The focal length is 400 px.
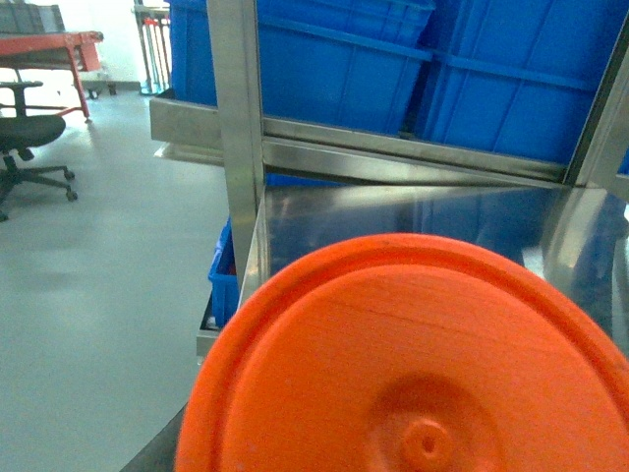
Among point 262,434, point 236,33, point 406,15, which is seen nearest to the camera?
point 262,434

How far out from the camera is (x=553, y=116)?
2.380ft

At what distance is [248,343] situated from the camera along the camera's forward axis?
3.05 inches

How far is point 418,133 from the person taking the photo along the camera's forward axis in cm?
79.7

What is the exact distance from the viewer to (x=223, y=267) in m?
0.958

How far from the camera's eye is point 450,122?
2.401 ft

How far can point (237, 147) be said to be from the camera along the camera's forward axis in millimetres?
645

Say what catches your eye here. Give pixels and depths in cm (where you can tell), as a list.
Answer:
- office chair (30, 137)
- orange round lid (413, 364): 7.5 cm

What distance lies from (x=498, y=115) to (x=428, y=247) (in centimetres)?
75.2

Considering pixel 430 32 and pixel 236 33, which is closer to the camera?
pixel 236 33

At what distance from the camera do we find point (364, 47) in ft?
2.307

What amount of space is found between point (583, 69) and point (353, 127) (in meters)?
0.415

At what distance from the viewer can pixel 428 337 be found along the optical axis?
76 mm

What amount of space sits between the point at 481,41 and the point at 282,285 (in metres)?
0.732

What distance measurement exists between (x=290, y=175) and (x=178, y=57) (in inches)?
11.00

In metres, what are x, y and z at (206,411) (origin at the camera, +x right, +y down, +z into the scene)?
(-0.021, 0.031, 0.073)

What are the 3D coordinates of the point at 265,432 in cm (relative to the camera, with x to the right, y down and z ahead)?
(-1.0, 3.4, 7.1)

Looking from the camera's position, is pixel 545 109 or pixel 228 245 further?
pixel 228 245
